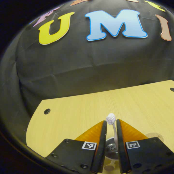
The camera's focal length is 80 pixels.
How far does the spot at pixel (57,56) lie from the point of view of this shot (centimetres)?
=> 47.0 cm.
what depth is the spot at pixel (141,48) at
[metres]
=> 0.352 m.
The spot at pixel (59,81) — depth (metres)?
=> 0.555 m.
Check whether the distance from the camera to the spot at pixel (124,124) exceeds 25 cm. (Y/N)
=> N.
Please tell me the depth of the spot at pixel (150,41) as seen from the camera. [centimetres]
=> 30.1 cm.
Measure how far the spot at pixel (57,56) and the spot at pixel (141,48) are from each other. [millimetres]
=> 563 mm.
